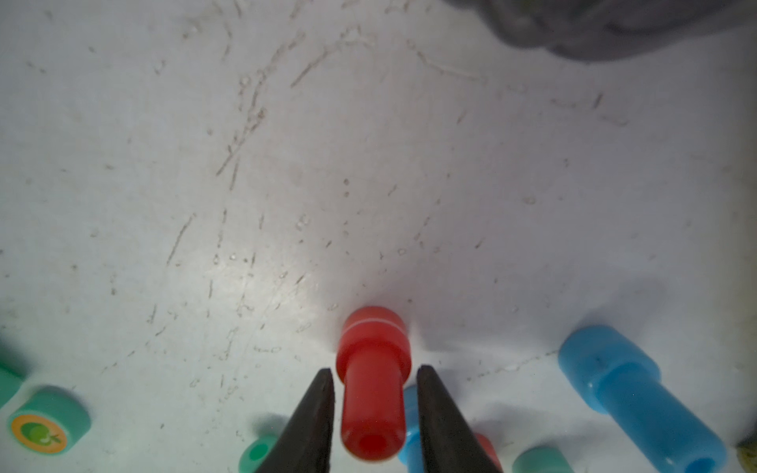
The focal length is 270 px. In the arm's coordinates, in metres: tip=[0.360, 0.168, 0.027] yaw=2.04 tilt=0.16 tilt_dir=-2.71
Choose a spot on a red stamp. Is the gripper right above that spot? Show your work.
Red stamp: at (370, 388)
Spot straight below the gripper: (375, 381)
Gap right in the image ≈ -0.002 m
Gap up in the image ≈ 0.014 m, ignoring height (the point only appears below the landing spot because of the viewpoint)
Image right, in the arm's axes = (cos(yaw), sin(yaw)) = (cos(2.04), sin(2.04)) = (-0.452, 0.892)
Image up, in the arm's axes = (-sin(yaw), cos(yaw)) = (-0.892, -0.452)
Move = gap right · image right + gap up · image up = -0.002 · (-0.452, 0.892) + 0.014 · (-0.892, -0.452) = (-0.012, -0.008) m
Target = tip + move = (0.360, 0.168) + (-0.012, -0.008) = (0.348, 0.160) m
Distance to move = √((-0.012)² + (-0.008)²) = 0.014 m
Lined up (within 0.02 m)? 0.014 < 0.02, so yes
